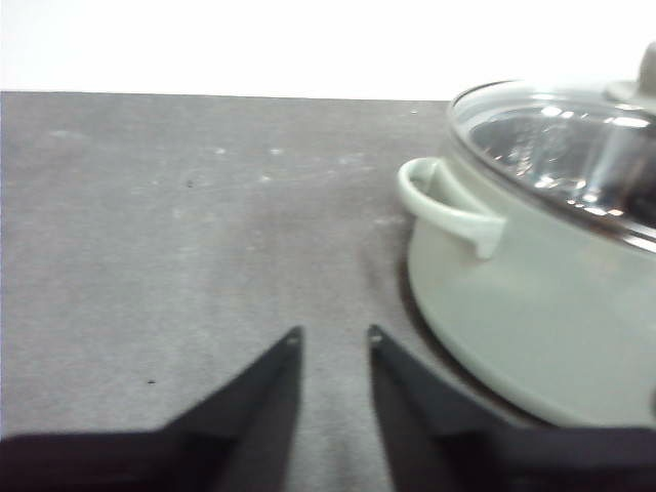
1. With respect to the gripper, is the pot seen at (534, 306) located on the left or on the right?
right
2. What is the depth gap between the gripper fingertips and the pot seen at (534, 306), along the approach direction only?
89 mm
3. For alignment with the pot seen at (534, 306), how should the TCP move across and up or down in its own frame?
right: 97 mm; down: 36 mm
